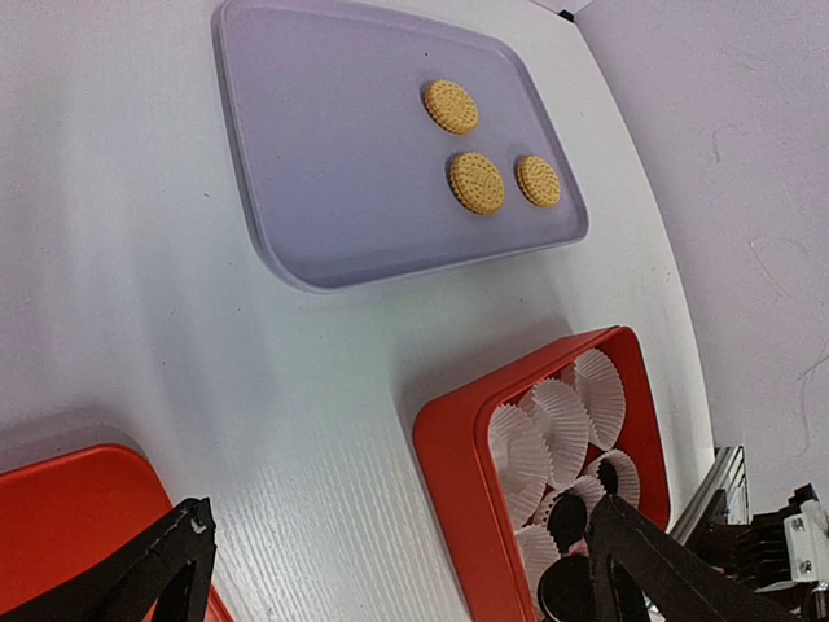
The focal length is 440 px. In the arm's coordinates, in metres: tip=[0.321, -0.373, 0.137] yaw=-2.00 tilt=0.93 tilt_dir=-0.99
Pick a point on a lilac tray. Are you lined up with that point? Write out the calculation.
Lilac tray: at (343, 158)
Spot straight below the gripper: (247, 478)
Gap right in the picture: about 0.039 m
Gap up in the picture: about 0.186 m
Picture right, in the arm's axes = (cos(yaw), sin(yaw)) = (cos(-2.00), sin(-2.00)) = (-0.416, -0.909)
Picture up, in the arm's axes = (-sin(yaw), cos(yaw)) = (0.909, -0.416)
Move = gap right * picture right + gap up * picture up = 0.039 * (-0.416, -0.909) + 0.186 * (0.909, -0.416) = (0.153, -0.113) m
New position = tip + move = (0.321, -0.373) + (0.153, -0.113) = (0.474, -0.486) m
Distance to move = sqrt(0.153^2 + (-0.113)^2) = 0.190 m
Lined up (within 0.02 m)? 0.190 >= 0.02, so no
